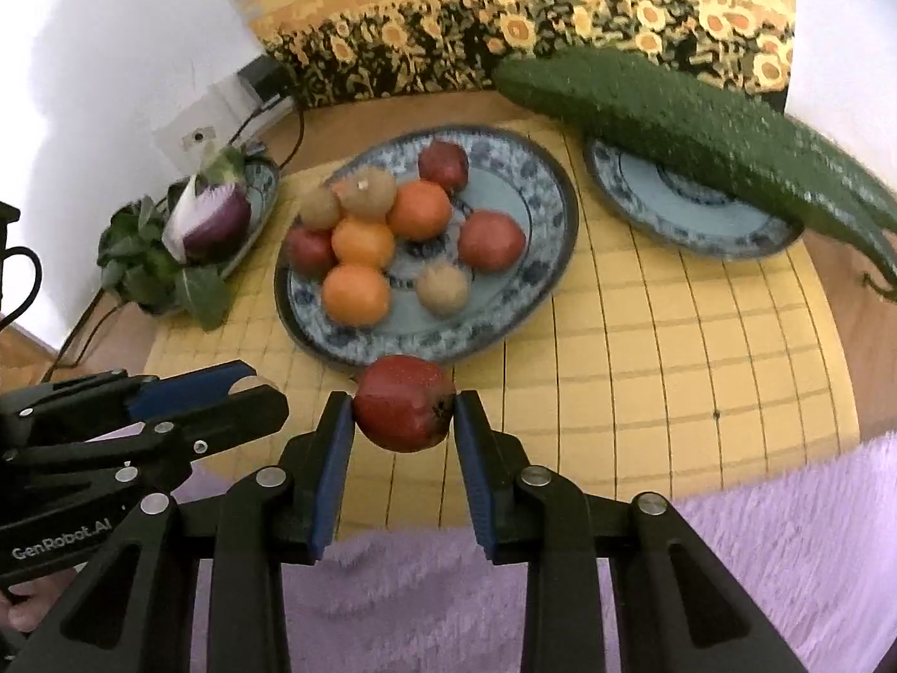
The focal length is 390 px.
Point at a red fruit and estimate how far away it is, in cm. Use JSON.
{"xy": [403, 404], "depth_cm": 10.8}
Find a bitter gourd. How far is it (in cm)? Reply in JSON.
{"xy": [722, 139], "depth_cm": 12.9}
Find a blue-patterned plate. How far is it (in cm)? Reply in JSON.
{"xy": [513, 177], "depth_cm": 21.6}
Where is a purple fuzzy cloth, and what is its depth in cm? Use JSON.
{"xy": [399, 617], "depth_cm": 11.4}
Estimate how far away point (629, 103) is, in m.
0.159
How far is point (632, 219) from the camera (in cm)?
16.7
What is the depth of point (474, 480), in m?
0.082
